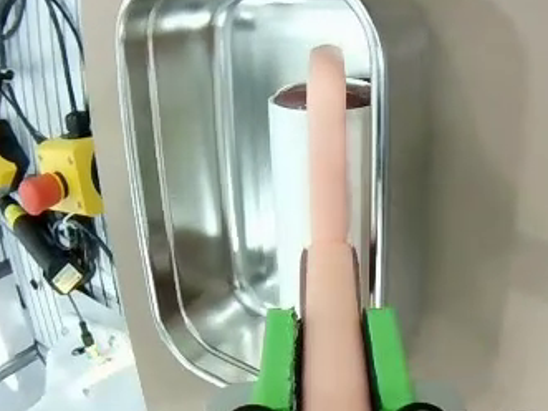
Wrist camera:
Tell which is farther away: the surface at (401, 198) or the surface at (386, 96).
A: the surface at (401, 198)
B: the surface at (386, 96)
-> A
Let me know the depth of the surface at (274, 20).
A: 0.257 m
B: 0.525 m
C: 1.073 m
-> A
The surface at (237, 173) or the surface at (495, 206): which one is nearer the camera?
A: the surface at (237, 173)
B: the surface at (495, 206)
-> B
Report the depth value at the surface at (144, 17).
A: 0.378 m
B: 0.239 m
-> B
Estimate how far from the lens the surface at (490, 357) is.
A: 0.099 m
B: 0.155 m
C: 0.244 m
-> C
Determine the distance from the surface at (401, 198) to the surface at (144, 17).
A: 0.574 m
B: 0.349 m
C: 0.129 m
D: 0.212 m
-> C
